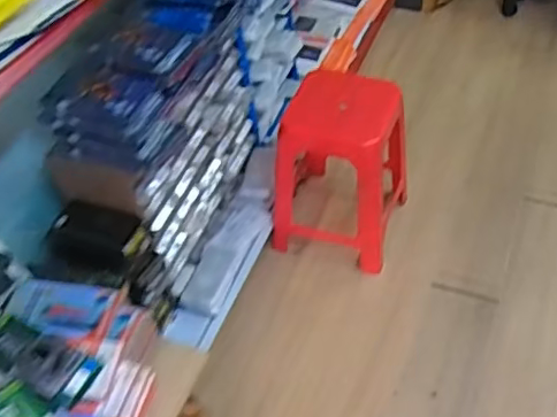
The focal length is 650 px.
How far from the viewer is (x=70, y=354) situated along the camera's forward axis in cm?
110.6

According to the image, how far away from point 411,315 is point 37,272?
2.933ft

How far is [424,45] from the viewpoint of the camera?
7.910ft

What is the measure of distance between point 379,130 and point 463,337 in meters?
0.566

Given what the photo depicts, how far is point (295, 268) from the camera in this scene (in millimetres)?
1793

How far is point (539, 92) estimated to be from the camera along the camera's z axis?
2157mm

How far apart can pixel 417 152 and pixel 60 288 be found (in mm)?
1218

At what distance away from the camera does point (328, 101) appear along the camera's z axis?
1.552 meters

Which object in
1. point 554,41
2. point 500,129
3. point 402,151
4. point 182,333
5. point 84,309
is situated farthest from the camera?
point 554,41

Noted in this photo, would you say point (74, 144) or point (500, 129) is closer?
point (74, 144)

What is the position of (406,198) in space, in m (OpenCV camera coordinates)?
(0.379, -0.031, 1.895)

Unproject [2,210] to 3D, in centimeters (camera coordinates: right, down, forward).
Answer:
(-54.8, 0.6, 136.9)

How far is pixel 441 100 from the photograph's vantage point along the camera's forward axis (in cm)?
220.9

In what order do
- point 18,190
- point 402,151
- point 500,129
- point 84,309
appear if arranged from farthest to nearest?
point 500,129
point 402,151
point 18,190
point 84,309

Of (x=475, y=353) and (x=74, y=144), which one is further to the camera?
(x=475, y=353)

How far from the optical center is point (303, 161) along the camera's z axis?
1974mm

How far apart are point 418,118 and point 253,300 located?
88.1 centimetres

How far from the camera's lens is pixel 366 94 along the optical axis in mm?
1550

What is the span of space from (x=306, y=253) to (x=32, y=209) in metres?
0.723

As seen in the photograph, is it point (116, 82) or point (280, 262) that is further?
point (280, 262)

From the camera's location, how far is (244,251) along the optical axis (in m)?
1.715

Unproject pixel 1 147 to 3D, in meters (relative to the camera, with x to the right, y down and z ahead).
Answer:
(-0.528, -0.116, 1.320)

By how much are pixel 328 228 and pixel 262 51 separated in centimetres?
51.6
